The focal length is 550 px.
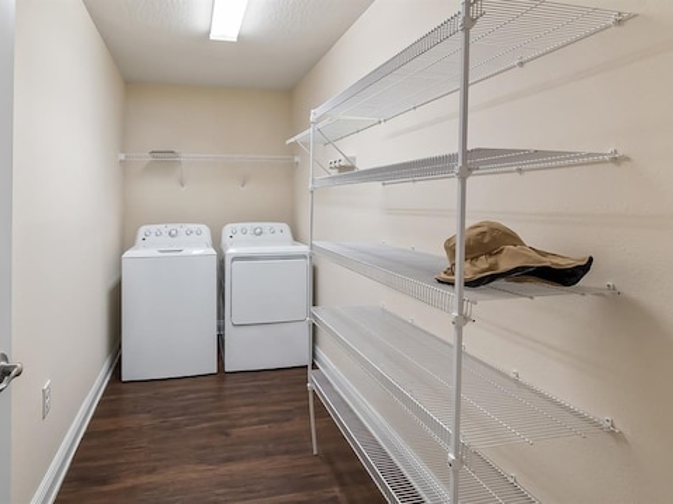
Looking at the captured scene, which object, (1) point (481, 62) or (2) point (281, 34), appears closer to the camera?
(1) point (481, 62)

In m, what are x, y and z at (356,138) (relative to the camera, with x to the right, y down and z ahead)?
(0.12, -0.65, 3.11)

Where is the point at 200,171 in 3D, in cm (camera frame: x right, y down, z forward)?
(-119, -70, 491)

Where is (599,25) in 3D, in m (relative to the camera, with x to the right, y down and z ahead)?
(0.60, -0.52, 1.21)

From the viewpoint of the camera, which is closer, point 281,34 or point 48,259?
point 48,259

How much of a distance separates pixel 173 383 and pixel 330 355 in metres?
1.10

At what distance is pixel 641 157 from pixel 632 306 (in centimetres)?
32

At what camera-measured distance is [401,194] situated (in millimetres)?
2410

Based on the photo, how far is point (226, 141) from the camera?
195 inches

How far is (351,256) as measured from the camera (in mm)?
2109

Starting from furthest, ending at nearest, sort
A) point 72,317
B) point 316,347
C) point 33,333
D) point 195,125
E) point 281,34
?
point 195,125
point 316,347
point 281,34
point 72,317
point 33,333

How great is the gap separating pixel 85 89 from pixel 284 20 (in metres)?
1.14

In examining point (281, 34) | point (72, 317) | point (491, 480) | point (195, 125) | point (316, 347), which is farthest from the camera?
point (195, 125)

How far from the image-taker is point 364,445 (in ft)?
6.72

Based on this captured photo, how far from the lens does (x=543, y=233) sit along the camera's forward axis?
4.70 feet

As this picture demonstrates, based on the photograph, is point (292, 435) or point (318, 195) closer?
point (292, 435)

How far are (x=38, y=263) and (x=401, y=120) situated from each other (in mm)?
1557

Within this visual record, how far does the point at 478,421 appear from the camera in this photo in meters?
1.40

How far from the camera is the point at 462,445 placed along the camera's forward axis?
1.19 meters

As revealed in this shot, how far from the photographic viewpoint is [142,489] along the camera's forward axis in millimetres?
2392

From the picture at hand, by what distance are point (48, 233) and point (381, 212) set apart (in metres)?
1.43

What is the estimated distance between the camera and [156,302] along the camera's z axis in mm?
3908

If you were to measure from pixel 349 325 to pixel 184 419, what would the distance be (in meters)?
1.34
